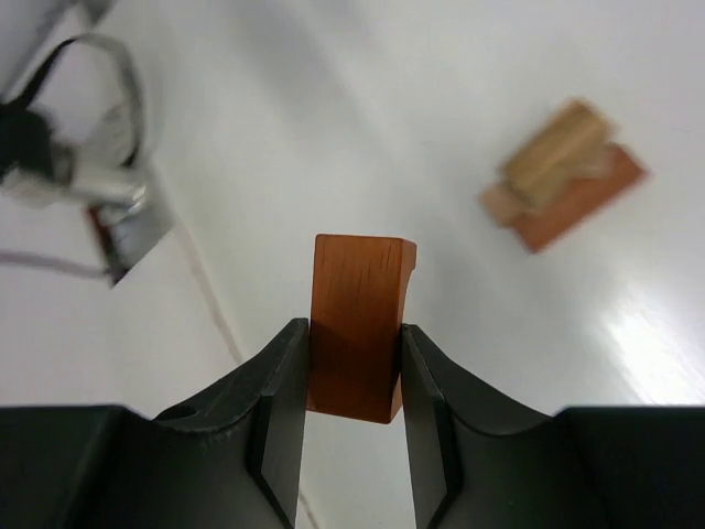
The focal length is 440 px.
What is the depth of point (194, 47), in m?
0.486
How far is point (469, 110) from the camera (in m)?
0.346
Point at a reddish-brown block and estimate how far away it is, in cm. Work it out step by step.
Pixel: (360, 272)
Opposite edges: (355, 417), (366, 237)
Apparent span = sqrt((366 - 355)**2 + (417 - 237)**2) = 180 px
Real span ~ 5.8 cm
Depth = focal length * real span / apparent span = 440 * 5.8 / 180 = 14.2 cm
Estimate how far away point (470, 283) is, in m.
0.340
